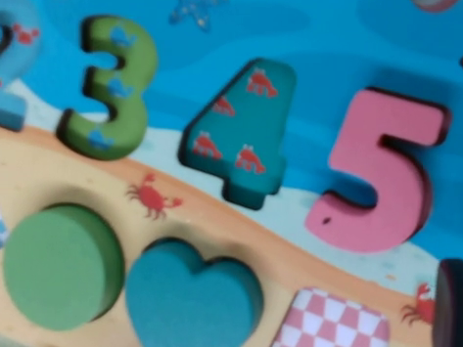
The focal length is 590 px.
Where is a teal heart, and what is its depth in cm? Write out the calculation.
Location: (194, 309)
Endpoints: (126, 304), (262, 304)
Size in pixels = 262 - 126 = 136 px
Physical size ≈ 3.5 cm
Depth = focal length × physical size / size in pixels = 590 × 3.5 / 136 = 15.2 cm
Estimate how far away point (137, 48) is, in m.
0.152
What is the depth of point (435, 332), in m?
0.112
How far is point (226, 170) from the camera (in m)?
0.149
